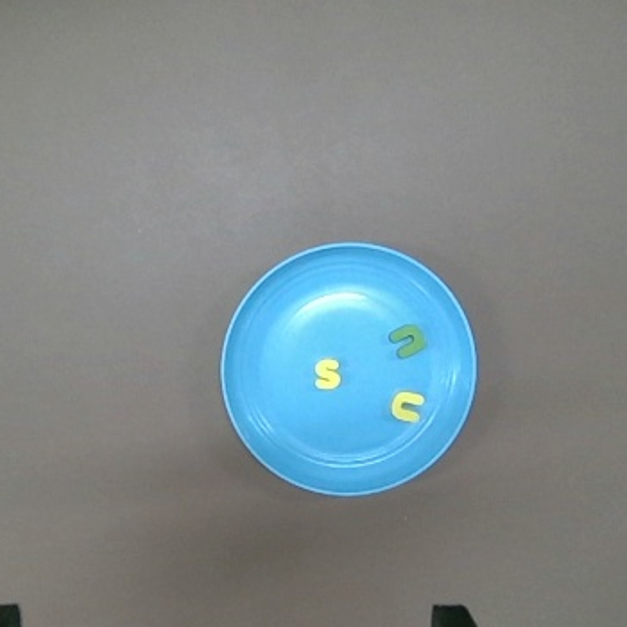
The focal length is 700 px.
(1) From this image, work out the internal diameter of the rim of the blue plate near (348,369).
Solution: roughly 18.5cm
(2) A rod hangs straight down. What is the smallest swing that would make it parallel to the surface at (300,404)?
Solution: roughly 89°
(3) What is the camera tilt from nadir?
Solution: roughly 4°
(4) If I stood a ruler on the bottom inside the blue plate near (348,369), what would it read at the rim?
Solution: roughly 1.7cm
